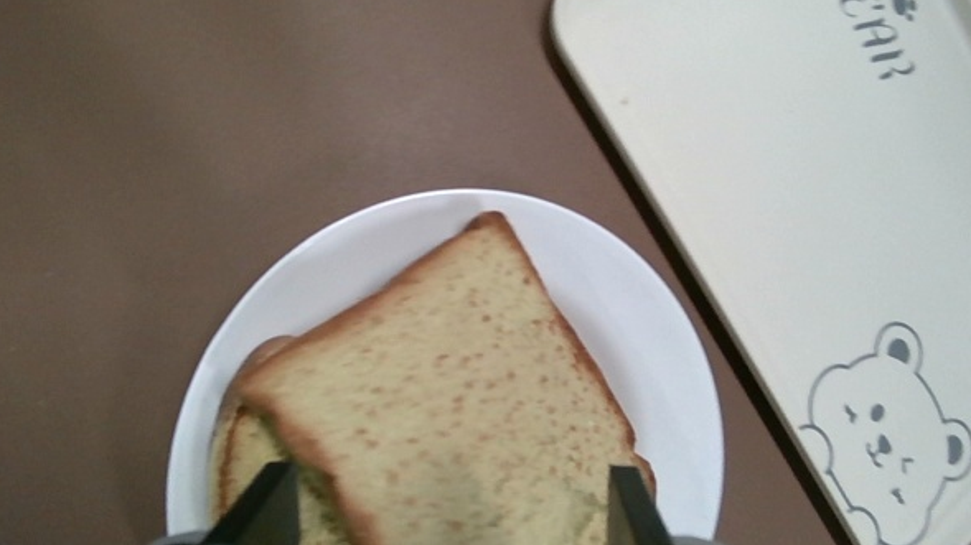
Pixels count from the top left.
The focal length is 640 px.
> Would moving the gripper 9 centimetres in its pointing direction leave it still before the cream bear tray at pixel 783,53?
Yes.
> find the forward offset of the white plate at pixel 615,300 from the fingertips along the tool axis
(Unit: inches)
4.9 inches.
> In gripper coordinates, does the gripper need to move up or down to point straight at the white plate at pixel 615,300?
Up.
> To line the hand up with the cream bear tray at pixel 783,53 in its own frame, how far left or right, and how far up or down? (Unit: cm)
Right 17.3 centimetres and up 15.2 centimetres.
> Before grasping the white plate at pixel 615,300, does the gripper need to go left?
No.
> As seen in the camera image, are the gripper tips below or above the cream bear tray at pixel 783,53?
Below.
